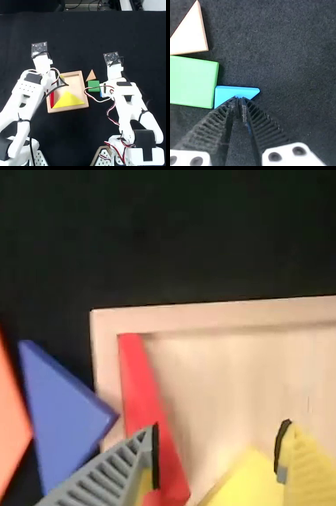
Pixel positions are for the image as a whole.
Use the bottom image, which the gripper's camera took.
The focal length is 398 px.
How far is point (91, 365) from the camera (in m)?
0.163
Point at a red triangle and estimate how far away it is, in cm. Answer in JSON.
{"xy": [141, 387], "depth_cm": 16.0}
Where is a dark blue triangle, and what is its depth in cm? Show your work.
Location: (61, 413)
Edge pixels: (31, 418), (106, 405)
Apparent span = sqrt((106 - 31)**2 + (418 - 405)**2) = 76 px
Real span ~ 3.0 cm
Distance from the camera = focal length * real span / apparent span = 398 * 3.0 / 76 = 15.7 cm
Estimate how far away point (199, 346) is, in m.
0.169
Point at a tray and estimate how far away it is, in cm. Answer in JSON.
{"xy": [233, 312], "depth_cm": 17.0}
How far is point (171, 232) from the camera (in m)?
0.166
